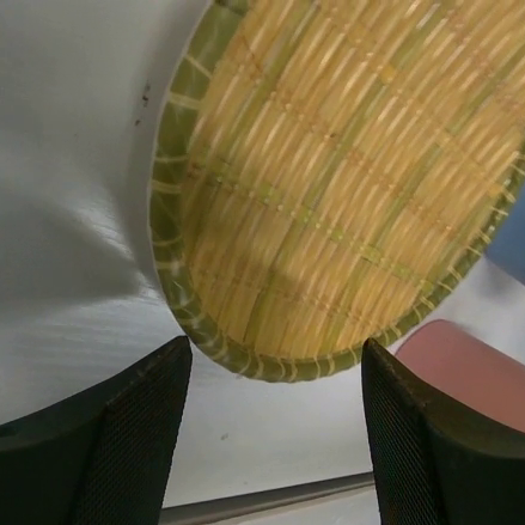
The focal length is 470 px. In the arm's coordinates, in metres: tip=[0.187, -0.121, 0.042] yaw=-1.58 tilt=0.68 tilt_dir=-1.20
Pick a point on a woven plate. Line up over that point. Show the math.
Woven plate: at (346, 144)
Going straight down, the gripper lands at: (236, 308)
Error right in the picture ≈ 0.046 m
Error up in the picture ≈ 0.049 m
Picture right, in the arm's axes = (cos(yaw), sin(yaw)) = (cos(-1.58), sin(-1.58)) = (-0.009, -1.000)
Picture up, in the arm's axes = (-sin(yaw), cos(yaw)) = (1.000, -0.009)
Move = error right × picture right + error up × picture up = 0.046 × (-0.009, -1.000) + 0.049 × (1.000, -0.009) = (0.049, -0.046) m
Goal = tip + move = (0.187, -0.121) + (0.049, -0.046) = (0.236, -0.167) m
Length of the move = √(0.049² + (-0.046)²) = 0.067 m
Lined up already (within 0.02 m)? 0.067 ≥ 0.02, so no
